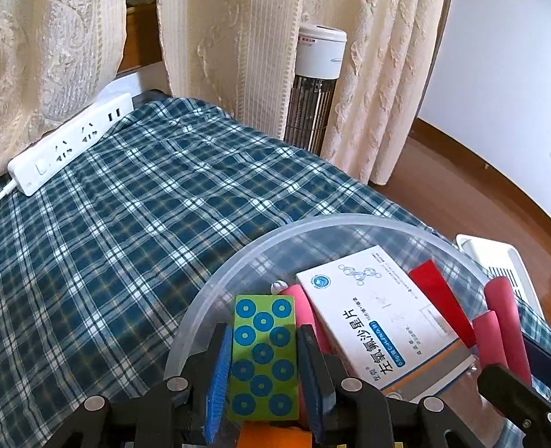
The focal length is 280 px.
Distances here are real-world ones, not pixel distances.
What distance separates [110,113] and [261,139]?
0.202 meters

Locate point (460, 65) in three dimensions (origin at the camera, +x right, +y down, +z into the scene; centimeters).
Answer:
(145.1, -130.7, 156.5)

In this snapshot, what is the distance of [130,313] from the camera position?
150 millimetres

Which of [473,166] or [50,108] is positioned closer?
[50,108]

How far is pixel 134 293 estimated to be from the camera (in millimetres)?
160

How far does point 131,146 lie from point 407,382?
335mm

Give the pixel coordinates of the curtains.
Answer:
(14, 66)

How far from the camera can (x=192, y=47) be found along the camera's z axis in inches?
15.18

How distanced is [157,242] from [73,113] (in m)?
0.215

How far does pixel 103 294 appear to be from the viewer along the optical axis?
15.6 centimetres

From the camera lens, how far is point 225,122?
32.8 cm

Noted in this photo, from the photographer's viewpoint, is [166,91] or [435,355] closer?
[435,355]

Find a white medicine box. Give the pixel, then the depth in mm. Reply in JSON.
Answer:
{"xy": [388, 323], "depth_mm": 129}

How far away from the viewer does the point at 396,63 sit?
0.849m

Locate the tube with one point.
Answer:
(505, 328)

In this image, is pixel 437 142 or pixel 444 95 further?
pixel 437 142

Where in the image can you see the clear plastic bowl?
[217,278]

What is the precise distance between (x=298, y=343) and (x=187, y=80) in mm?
454

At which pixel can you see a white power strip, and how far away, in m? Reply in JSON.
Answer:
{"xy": [72, 147], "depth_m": 0.259}

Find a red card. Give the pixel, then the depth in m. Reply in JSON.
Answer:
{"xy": [442, 301], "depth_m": 0.139}

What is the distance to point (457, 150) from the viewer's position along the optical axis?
6.545ft

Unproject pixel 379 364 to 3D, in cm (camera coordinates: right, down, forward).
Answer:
(5.0, 6.4, 11.1)

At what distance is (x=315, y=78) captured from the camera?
46.3 centimetres
